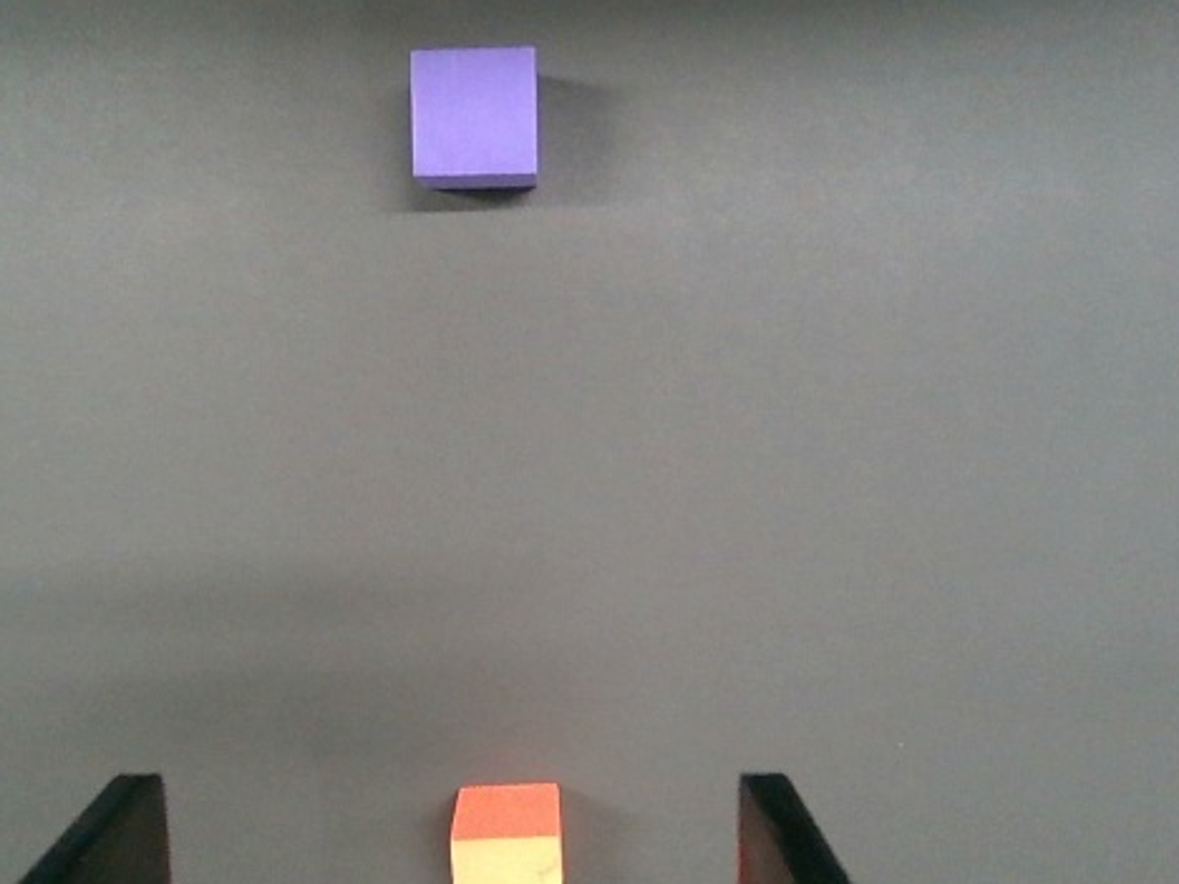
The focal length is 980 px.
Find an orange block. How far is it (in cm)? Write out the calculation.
Location: (507, 857)
Edge pixels: (452, 864), (563, 860)
Size in pixels = sqrt((563 - 452)^2 + (864 - 860)^2) = 111 px
Physical size: about 6.2 cm
Distance from the camera = focal length * physical size / size in pixels = 980 * 6.2 / 111 = 54.7 cm
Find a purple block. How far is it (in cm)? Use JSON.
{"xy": [474, 117], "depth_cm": 47.9}
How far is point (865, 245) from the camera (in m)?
0.532
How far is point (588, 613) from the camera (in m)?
0.575
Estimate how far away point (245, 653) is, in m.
0.590
